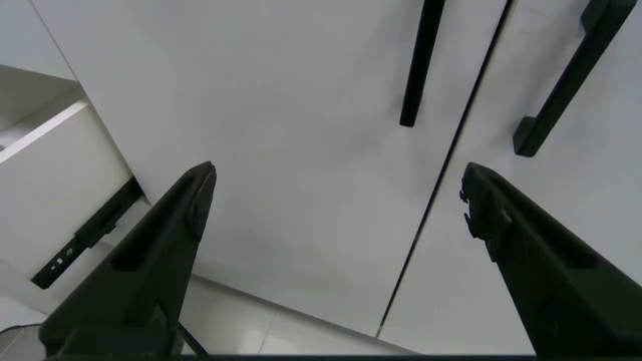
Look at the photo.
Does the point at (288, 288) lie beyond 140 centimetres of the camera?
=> no
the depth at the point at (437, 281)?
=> 41.3 centimetres
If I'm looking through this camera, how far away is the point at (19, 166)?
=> 35.0 centimetres
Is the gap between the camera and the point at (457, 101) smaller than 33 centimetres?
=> yes
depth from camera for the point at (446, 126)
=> 25.7 centimetres
